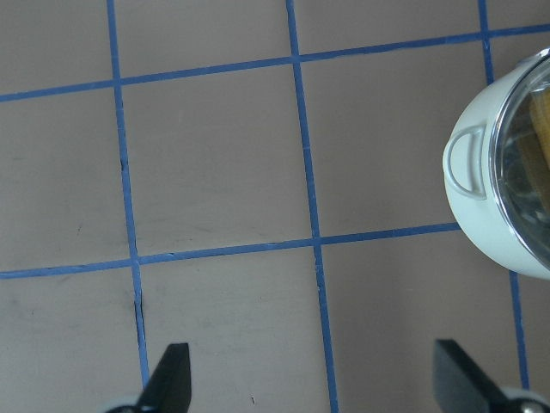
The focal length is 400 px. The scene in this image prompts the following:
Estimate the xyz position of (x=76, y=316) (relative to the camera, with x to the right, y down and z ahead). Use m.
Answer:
(-0.266, 0.146, 0.524)

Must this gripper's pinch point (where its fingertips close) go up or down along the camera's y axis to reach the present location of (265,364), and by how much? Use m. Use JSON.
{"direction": "down", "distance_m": 0.145}

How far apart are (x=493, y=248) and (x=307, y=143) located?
0.246m

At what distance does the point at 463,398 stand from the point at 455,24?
20.06 inches

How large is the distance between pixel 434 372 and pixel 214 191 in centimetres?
40.6

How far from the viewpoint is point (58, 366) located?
524 millimetres

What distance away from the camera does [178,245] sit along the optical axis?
519mm

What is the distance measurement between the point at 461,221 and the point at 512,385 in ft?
0.746

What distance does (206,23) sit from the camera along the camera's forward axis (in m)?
0.522

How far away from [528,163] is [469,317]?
0.199 meters

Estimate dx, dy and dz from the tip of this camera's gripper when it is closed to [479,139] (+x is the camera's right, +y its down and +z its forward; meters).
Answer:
(0.183, -0.123, 0.227)

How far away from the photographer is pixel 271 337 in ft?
1.672

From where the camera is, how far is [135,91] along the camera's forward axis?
525mm

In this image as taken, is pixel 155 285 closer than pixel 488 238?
No

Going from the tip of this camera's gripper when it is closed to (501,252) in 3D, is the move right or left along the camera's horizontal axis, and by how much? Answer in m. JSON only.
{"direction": "right", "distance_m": 0.221}

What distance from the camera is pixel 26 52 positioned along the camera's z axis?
534 millimetres

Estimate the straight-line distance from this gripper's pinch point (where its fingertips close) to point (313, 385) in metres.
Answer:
0.386

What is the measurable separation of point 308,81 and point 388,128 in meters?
0.118

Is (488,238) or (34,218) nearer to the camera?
(488,238)

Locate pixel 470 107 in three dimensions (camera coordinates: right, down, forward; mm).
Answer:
(211, -108, 437)

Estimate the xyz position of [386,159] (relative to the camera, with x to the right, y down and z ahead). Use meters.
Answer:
(0.137, -0.059, 0.507)

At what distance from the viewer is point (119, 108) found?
1.726ft

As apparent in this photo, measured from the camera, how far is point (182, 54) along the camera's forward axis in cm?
52.3

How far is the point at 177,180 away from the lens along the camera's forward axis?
52.0 centimetres
